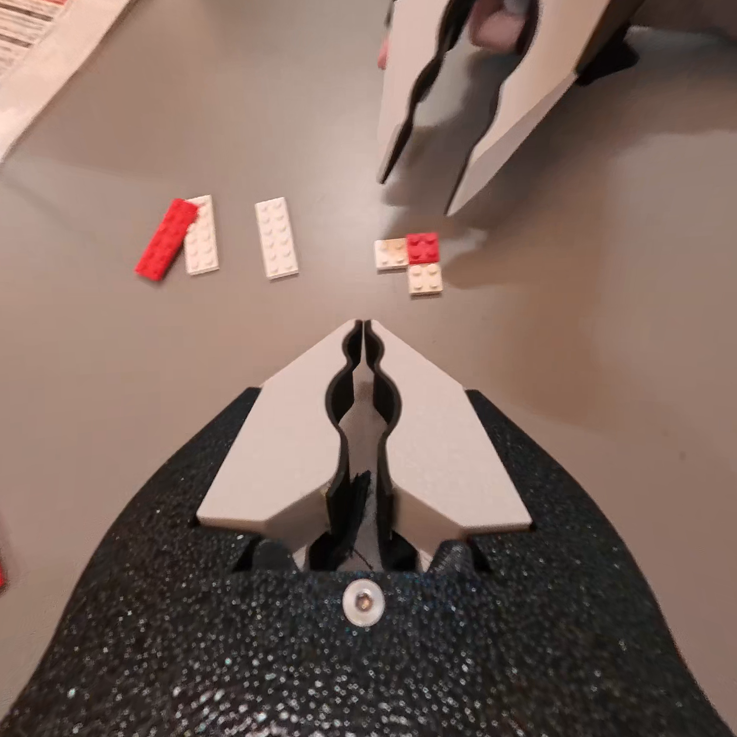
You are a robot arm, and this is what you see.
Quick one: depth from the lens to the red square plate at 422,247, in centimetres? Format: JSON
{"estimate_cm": 18.1}
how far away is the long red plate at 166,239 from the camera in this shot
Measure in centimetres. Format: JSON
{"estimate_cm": 19.0}
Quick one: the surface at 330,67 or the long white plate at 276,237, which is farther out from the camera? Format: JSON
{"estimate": "surface at 330,67"}
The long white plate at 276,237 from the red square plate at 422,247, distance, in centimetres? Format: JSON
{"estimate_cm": 8.0}
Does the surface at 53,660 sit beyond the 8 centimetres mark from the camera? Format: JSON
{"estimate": false}
